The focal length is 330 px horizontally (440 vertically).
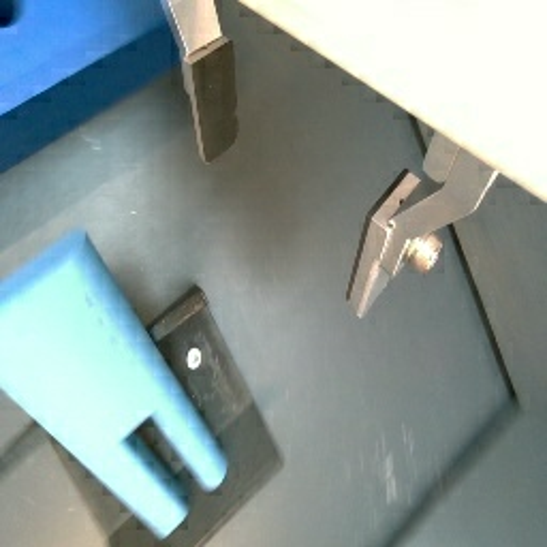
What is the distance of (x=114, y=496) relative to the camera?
0.221 meters

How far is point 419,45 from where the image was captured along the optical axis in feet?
0.236

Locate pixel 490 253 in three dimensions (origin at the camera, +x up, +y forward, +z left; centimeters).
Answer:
(1.3, 28.1, -19.0)

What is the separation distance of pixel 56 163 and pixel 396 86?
22.2 cm

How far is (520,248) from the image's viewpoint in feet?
0.884

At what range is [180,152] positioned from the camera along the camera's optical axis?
23.9 centimetres

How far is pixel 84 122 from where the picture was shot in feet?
0.732

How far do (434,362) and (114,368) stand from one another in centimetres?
26.1

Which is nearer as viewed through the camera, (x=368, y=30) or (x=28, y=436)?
(x=368, y=30)

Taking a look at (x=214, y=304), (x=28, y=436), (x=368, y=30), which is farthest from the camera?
(x=214, y=304)

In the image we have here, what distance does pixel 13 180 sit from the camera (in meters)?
0.213

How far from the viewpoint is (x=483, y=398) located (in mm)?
306

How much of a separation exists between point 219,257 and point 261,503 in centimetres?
14.5

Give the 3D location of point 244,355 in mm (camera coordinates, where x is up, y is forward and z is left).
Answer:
(-46, 251, 17)

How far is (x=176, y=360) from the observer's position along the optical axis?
0.231 meters

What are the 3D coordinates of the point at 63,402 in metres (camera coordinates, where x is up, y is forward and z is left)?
(-0.042, 0.144, 0.089)

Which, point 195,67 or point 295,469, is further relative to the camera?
point 295,469

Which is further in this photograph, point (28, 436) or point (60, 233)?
point (60, 233)

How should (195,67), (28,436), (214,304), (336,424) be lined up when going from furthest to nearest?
(336,424), (214,304), (28,436), (195,67)

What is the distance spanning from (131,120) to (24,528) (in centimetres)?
21.4

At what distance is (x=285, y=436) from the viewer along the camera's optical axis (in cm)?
25.9

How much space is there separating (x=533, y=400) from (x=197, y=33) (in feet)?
1.165

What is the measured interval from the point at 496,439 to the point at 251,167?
28.1cm
